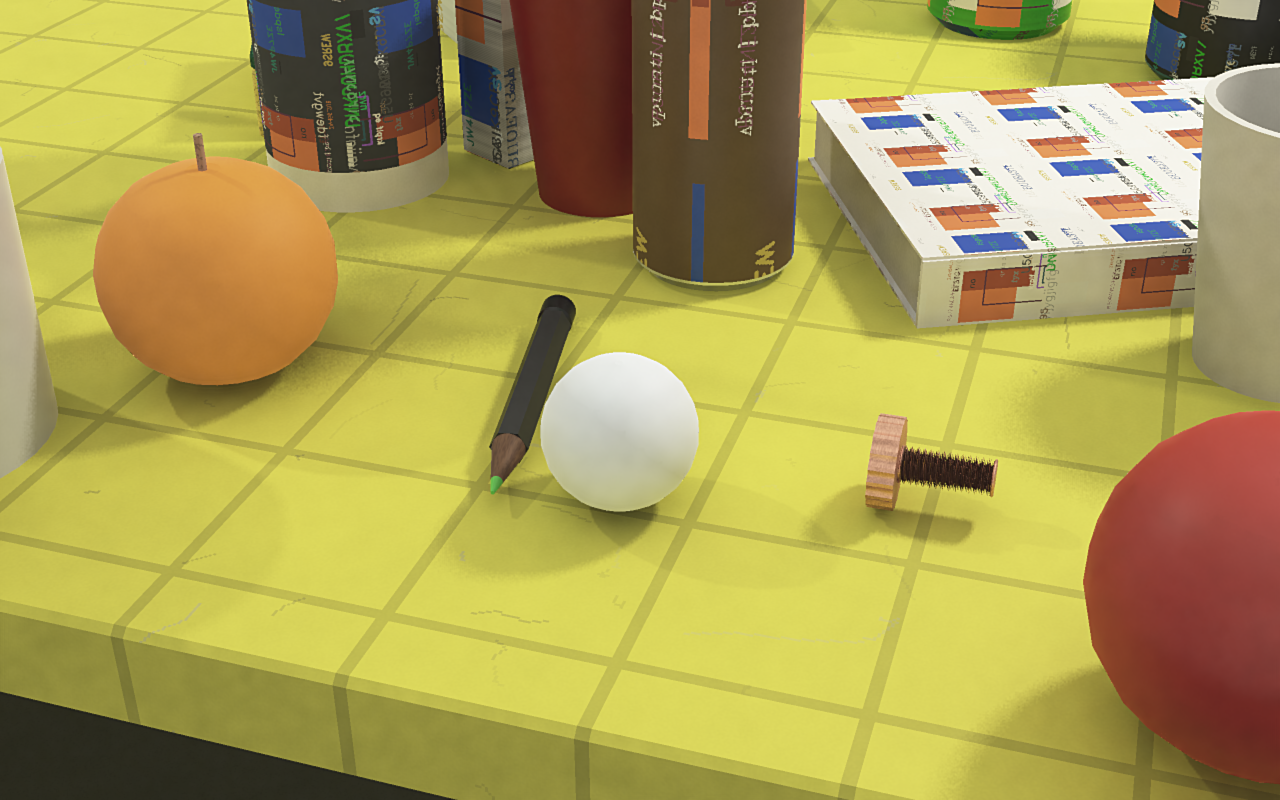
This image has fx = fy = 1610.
| the pencil near x=530, y=388 depth value | 44.3cm |
| the ball near x=619, y=432 z-depth | 38.5cm |
| the bolt near x=917, y=466 camera depth | 40.2cm |
| the ball near x=619, y=432 ↔ the spot at pixel x=210, y=515 distance | 10.9cm |
| distance from camera to the spot at pixel x=1150, y=634 | 30.3cm |
| true distance the spot at pixel x=1075, y=219 to the bolt near x=917, y=466 | 14.4cm |
